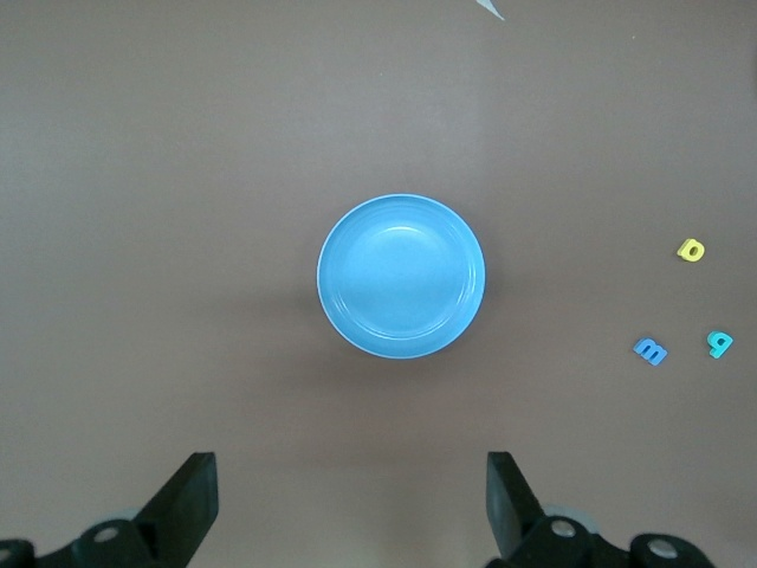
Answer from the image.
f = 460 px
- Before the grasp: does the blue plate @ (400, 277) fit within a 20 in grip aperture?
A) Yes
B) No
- A)
